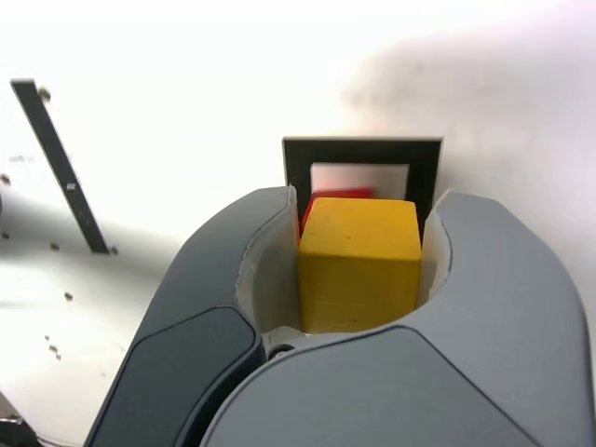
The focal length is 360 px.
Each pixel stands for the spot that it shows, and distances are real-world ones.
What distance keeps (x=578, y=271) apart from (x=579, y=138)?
97mm

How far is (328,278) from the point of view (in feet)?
0.367

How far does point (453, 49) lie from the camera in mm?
188

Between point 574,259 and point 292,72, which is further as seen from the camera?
point 574,259

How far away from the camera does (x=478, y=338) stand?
5.9cm

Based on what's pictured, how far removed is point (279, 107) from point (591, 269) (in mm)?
231

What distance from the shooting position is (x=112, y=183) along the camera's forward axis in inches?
11.08

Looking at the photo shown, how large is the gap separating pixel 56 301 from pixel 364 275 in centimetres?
39.6

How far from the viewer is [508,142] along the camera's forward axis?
0.679 feet

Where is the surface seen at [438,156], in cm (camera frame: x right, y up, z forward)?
(8.7, 4.1, 22.0)

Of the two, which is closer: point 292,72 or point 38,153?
point 292,72

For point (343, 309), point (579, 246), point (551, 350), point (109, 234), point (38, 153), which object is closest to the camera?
point (551, 350)

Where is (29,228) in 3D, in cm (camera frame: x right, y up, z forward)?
(-24.3, -0.4, 32.9)

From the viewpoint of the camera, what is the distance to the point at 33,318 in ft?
1.351

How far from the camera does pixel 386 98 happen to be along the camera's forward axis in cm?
20.7

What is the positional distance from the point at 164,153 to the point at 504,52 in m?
0.216

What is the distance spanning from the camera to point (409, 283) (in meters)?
0.106

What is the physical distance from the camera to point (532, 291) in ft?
0.216

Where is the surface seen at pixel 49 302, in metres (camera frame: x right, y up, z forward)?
(-0.263, -0.084, 0.387)

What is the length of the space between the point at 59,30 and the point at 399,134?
0.220m

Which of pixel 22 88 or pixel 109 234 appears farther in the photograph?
pixel 109 234

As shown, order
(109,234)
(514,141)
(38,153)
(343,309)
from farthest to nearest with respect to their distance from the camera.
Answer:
1. (109,234)
2. (38,153)
3. (514,141)
4. (343,309)

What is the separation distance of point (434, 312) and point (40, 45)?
284 mm
